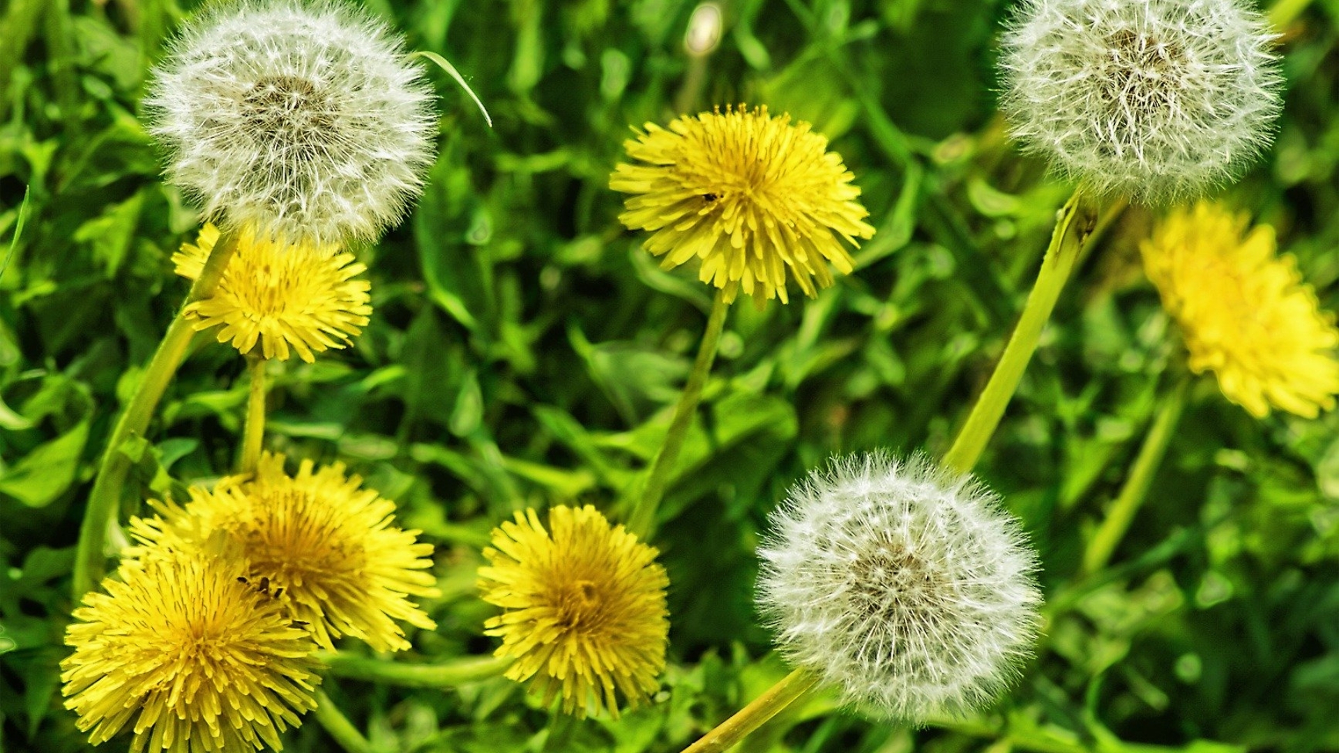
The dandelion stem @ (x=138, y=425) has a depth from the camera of 243 millimetres.
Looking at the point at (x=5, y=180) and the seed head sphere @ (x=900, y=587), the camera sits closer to the seed head sphere @ (x=900, y=587).
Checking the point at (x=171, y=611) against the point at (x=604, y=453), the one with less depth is the point at (x=171, y=611).
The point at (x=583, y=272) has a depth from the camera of 310 millimetres.
